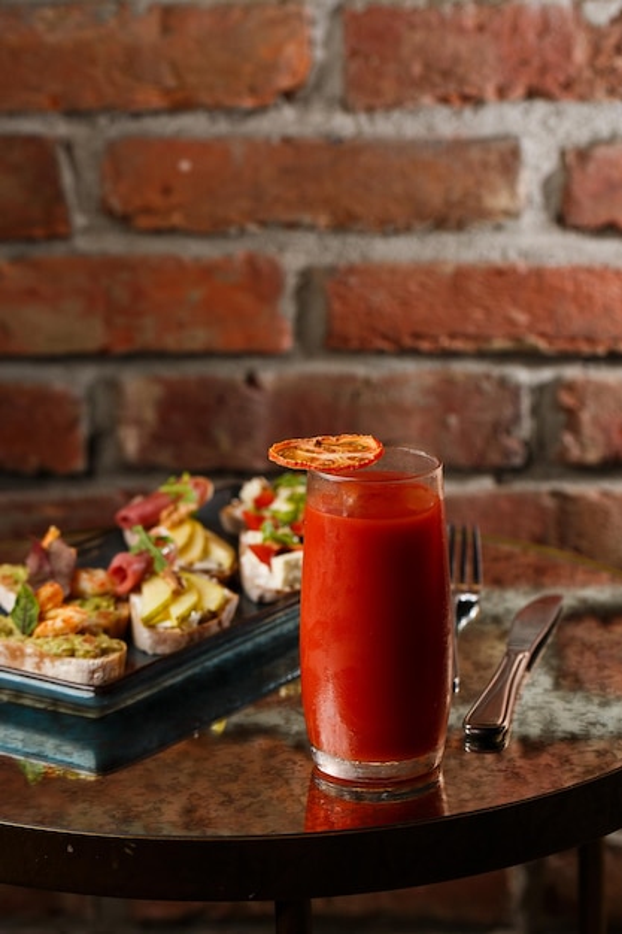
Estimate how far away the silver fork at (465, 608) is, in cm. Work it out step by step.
Opposite edges: (452, 523), (458, 692)
Actual span ≈ 8.8 cm
Span in the image = √((458 − 452)² + (692 − 523)²) = 169 px
Focal length ≈ 2120 px
Depth = focal length × actual span / span in the image = 2120 × 8.8 / 169 = 110.4 cm
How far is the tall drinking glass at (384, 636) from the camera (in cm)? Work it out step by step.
Opposite edges: (388, 447), (388, 783)
Actual span ≈ 14.4 cm
Span in the image = 783 − 447 = 336 px
Depth = focal length × actual span / span in the image = 2120 × 14.4 / 336 = 90.9 cm
